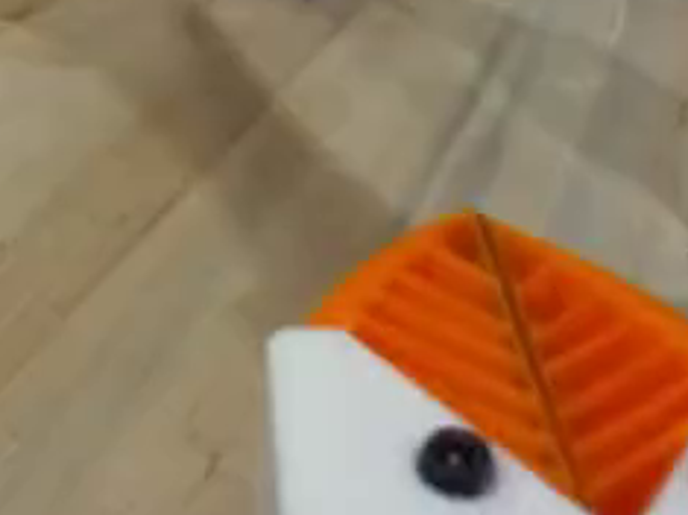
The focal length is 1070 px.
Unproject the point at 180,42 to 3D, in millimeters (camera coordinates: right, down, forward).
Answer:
(-88, -115, 560)

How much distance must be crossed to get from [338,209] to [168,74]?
0.121 meters

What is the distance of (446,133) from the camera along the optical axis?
556 mm

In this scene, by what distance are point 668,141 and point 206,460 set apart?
0.362 m

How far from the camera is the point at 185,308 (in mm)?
405

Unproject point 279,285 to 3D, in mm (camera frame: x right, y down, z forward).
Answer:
(-26, 11, 430)

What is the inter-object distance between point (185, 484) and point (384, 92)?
28.9 cm

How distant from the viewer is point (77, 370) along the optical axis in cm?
36.7

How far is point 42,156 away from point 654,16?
46.3cm

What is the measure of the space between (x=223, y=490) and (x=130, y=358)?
2.47 inches

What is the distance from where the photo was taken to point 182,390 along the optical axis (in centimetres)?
37.4

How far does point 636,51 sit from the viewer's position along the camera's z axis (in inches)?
27.19

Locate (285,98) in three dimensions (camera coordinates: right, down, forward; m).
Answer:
(-0.030, -0.082, 0.544)

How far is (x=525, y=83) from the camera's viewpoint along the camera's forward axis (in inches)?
24.47

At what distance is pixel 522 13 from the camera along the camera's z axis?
0.697 metres

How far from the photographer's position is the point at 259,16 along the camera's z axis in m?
0.605

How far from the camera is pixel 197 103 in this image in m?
0.518

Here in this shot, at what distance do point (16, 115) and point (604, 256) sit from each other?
0.277 metres
